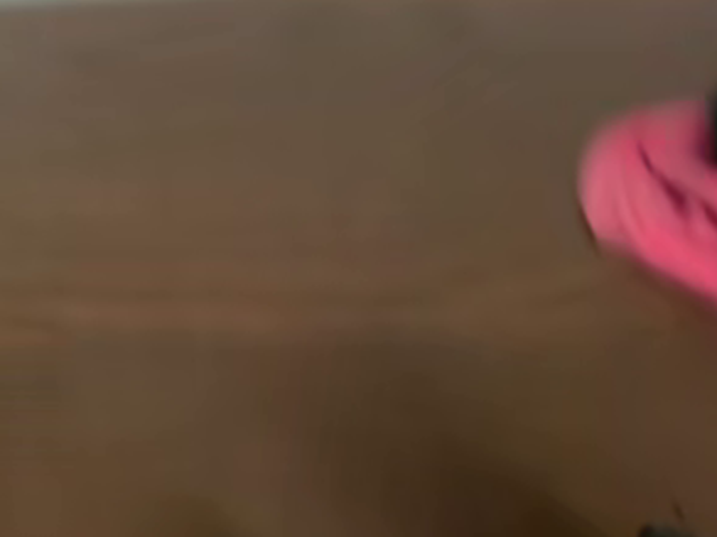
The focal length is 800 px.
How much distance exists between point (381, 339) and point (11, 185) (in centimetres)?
20.5

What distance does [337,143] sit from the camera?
1.346 ft

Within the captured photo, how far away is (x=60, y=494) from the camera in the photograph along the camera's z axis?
0.25 meters

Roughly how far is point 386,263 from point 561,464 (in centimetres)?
11.2

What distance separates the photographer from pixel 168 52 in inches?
18.98

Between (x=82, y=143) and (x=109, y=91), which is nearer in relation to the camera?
(x=82, y=143)

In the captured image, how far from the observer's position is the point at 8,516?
0.24 metres

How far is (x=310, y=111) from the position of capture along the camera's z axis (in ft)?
1.43

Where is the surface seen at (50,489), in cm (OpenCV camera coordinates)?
(-10.2, 7.4, 25.0)

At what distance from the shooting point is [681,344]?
12.40 inches

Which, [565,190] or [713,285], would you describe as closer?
[713,285]

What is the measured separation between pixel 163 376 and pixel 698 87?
33.0 centimetres

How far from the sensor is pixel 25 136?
411 mm

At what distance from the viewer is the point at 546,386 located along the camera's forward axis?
0.972 ft

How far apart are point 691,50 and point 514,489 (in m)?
0.33

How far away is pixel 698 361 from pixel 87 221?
10.14 inches

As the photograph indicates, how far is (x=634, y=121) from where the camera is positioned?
16.83 inches

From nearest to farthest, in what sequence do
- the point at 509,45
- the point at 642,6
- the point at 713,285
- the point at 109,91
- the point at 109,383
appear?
1. the point at 109,383
2. the point at 713,285
3. the point at 109,91
4. the point at 509,45
5. the point at 642,6

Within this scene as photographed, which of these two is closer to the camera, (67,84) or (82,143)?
(82,143)

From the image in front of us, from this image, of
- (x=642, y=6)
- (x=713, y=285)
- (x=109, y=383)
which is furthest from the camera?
(x=642, y=6)

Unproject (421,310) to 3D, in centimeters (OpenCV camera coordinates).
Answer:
(2.3, 1.7, 32.3)

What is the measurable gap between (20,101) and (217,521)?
0.982ft

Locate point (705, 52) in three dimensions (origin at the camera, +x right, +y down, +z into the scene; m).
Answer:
(0.190, -0.120, 0.487)
